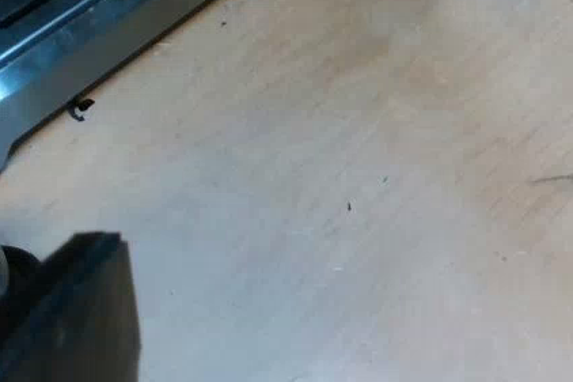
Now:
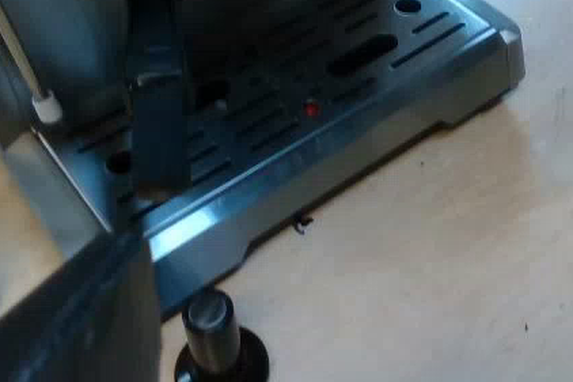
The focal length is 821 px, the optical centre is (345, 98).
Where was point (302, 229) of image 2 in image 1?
[80, 114]
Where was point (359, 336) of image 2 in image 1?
[161, 238]
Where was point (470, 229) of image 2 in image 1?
[283, 99]
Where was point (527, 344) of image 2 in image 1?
[350, 226]
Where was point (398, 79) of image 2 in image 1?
out of view
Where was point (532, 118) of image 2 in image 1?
out of view
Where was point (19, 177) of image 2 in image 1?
out of view
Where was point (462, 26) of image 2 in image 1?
out of view
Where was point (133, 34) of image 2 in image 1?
out of view
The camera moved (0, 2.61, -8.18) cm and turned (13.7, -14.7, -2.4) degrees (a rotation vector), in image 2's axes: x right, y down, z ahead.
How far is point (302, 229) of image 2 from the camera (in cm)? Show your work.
Match in image 1: (80, 114)
Lens distortion: small
Corrected for the turn = (80, 114) rotated by (-13.7, 14.7, 2.4) degrees = (291, 304)
Parallax in y = 304 - 229 = 75 px
Pixels from centre = 304 - 98 = 206 px
Depth = (focal length × move down - pixels from centre × move ahead) / parallax = (821 × 2.61 - 206 × (-8.18)) / 75 = (2142.81 - (-1685.08)) / 75 = 3827.89 / 75 = 51.0 cm
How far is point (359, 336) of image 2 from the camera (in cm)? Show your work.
Match in image 1: (161, 238)
Lens distortion: small
Corrected for the turn = (161, 238) rotated by (-13.7, 14.7, 2.4) degrees = (360, 443)
Parallax in y = 443 - 336 = 107 px
Pixels from centre = 443 - 98 = 345 px
Depth = (focal length × move down - pixels from centre × move ahead) / parallax = (821 × 2.61 - 345 × (-8.18)) / 107 = (2142.81 - (-2822.1)) / 107 = 4964.91 / 107 = 46.4 cm
